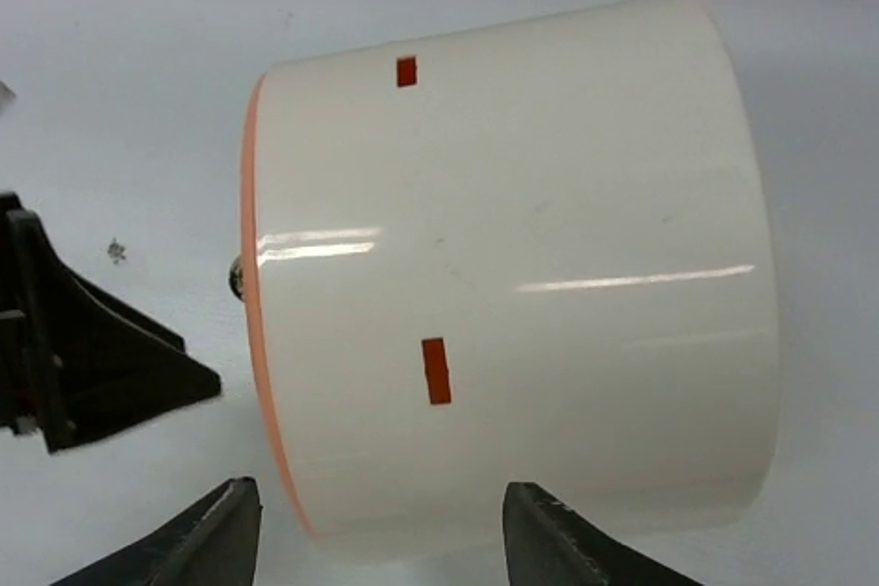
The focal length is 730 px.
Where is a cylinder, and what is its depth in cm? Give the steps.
Pixel: (509, 275)
Endpoints: (249, 321), (771, 250)
Size in the image = √((771 − 249)² + (321 − 250)²) = 527 px
True size ≈ 16.7 cm
Distance from the camera = focal length × true size ÷ size in the image = 730 × 16.7 ÷ 527 = 23.1 cm
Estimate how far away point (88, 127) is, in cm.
59.9
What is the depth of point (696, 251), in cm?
22.5
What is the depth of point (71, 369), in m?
0.317
